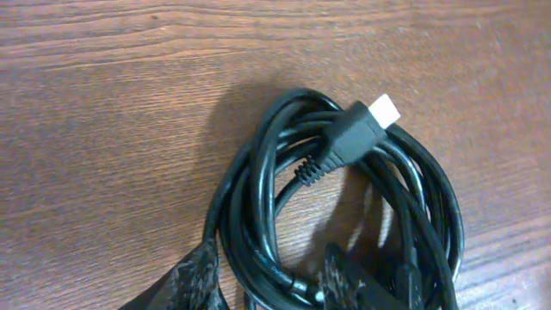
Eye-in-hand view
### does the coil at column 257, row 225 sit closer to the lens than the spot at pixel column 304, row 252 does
yes

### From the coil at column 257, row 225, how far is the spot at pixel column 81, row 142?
around 8.9 cm

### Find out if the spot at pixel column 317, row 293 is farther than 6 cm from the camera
yes

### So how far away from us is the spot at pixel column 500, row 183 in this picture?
around 18.4 cm

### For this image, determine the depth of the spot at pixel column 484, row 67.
around 19.7 cm

